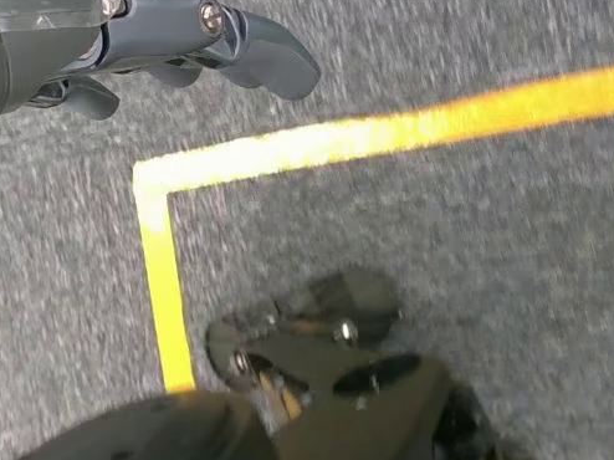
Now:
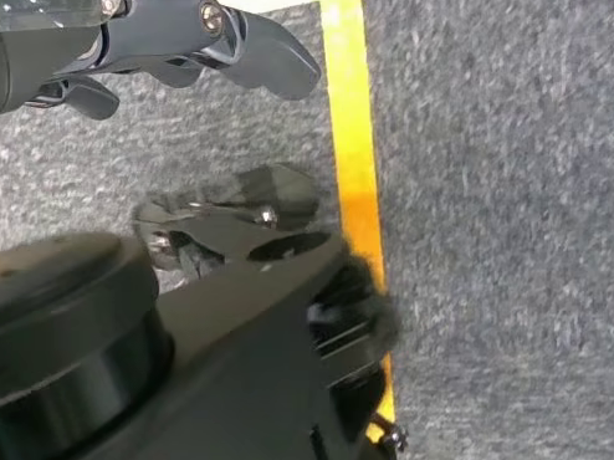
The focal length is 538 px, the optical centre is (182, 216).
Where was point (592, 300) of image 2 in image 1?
out of view
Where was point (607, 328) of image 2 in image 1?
out of view
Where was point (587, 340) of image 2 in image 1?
out of view
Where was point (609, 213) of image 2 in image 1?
out of view
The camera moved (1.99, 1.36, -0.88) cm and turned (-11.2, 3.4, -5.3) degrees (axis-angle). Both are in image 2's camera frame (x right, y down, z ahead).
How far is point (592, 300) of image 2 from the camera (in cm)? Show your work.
Match in image 1: out of view, so can't triangulate
Depth ≈ 31.6 cm
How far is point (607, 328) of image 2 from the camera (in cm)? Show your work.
Match in image 1: out of view, so can't triangulate
Depth ≈ 31.8 cm
